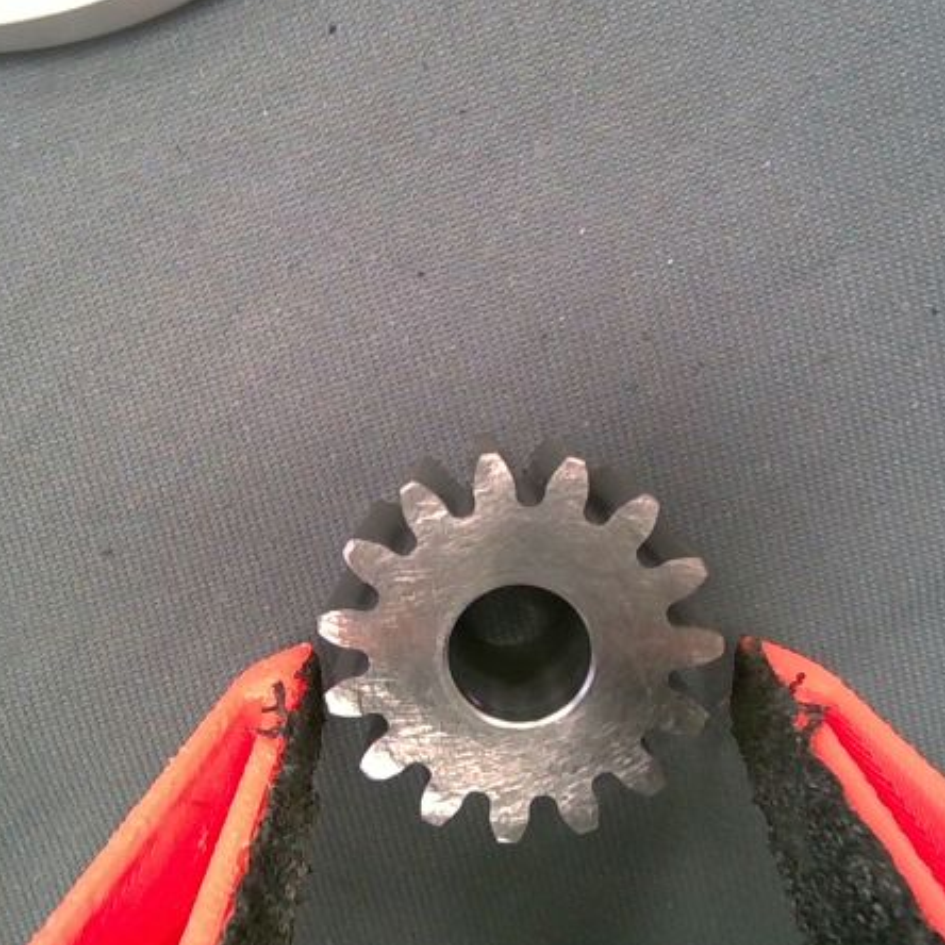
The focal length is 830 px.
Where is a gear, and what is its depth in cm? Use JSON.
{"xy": [514, 716], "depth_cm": 8.6}
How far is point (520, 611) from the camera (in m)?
0.104
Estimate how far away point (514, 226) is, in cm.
10.2
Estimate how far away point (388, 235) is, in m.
0.102
